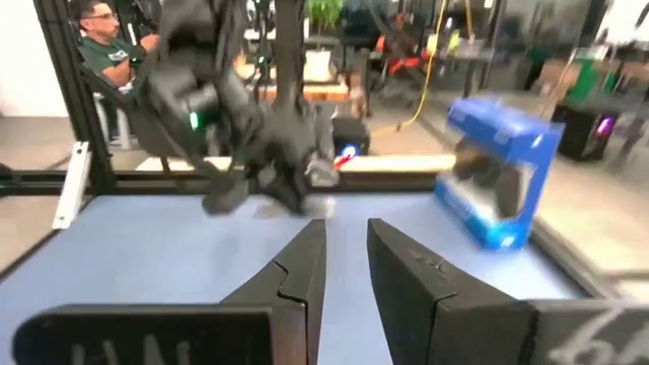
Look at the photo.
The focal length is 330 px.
[request] what is distance of the spot at pixel column 582, row 159 to the camera
Tell me briefly.
[reply] Depth: 2.84 m.
[request] Is the spot at pixel column 644, row 211 nearer the camera than the blue box seen at column 497, row 172, or is it the reverse? Tell me briefly.
[reply] Should be the blue box seen at column 497, row 172.
[request] Distance of the spot at pixel column 541, row 100 from the lens? Tell me briefly.
[reply] 4.36 m.
[request] How far away from the viewer does the spot at pixel column 559, row 161 sit? Tell me briefly.
[reply] Around 2.91 m.
[request] Where along the depth axis is the spot at pixel column 297, row 300, counting from the camera? Tell me briefly.
[reply] 0.06 m from the camera.
[request] quick check: the spot at pixel column 528, row 256 or the spot at pixel column 390, row 117 closer to cam? Tell me briefly.
[reply] Pretty sure it's the spot at pixel column 528, row 256.
